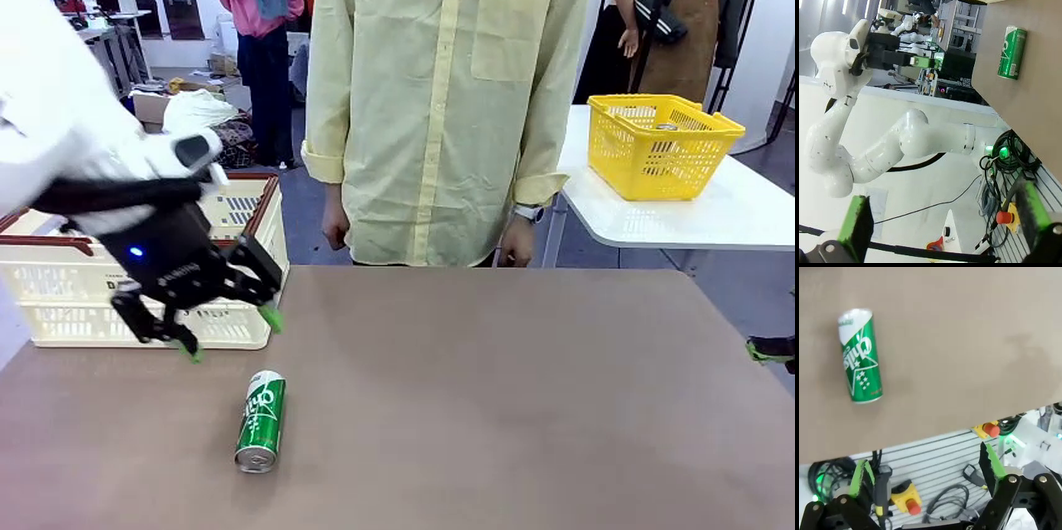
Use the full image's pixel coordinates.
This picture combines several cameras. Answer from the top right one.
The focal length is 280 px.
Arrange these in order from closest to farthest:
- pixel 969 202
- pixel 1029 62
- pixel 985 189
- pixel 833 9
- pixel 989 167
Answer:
pixel 1029 62 → pixel 989 167 → pixel 985 189 → pixel 969 202 → pixel 833 9

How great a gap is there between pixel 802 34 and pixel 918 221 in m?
2.514

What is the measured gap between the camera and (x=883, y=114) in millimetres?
1838

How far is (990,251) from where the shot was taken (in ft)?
3.054

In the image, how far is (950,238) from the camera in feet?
3.761

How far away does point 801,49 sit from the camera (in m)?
3.012

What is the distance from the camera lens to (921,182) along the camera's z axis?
2042mm

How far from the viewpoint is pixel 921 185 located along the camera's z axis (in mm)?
2052

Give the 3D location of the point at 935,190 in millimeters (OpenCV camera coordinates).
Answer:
(35, 453, 2075)

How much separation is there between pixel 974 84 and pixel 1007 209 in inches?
19.31

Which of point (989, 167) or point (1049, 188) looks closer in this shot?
point (1049, 188)

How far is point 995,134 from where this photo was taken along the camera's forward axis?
3.268 feet

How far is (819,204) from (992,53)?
1.825m

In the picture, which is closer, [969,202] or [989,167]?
[989,167]

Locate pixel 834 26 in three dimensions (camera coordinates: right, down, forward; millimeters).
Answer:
(-1512, -1610, 3901)

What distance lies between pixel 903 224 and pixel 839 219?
0.526 metres

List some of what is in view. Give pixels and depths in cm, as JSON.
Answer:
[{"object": "can", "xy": [1012, 52], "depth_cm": 63.7}]

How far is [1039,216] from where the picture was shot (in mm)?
113
